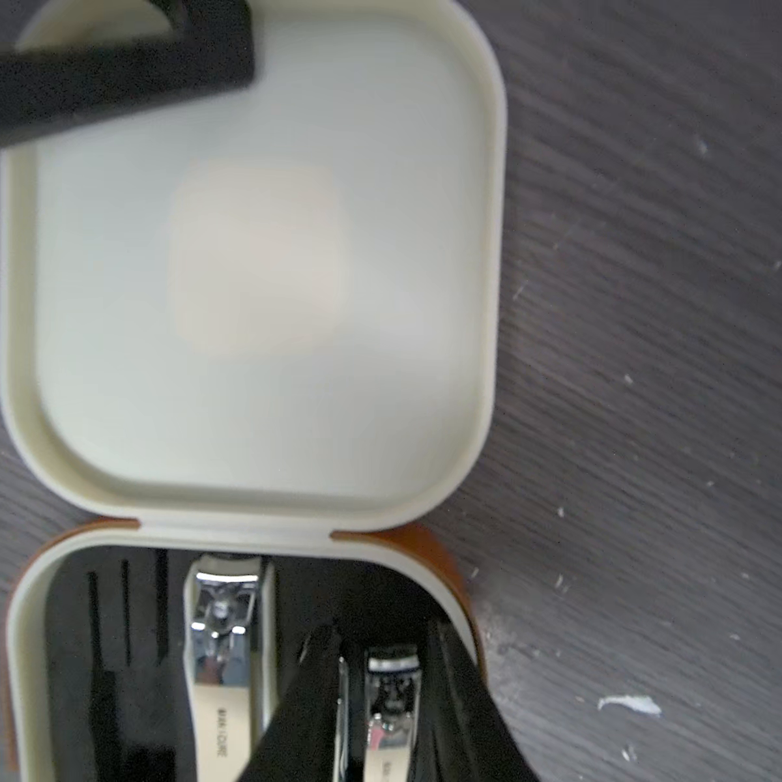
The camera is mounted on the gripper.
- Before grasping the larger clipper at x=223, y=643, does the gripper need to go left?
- yes
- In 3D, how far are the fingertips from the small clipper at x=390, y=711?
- around 3 cm
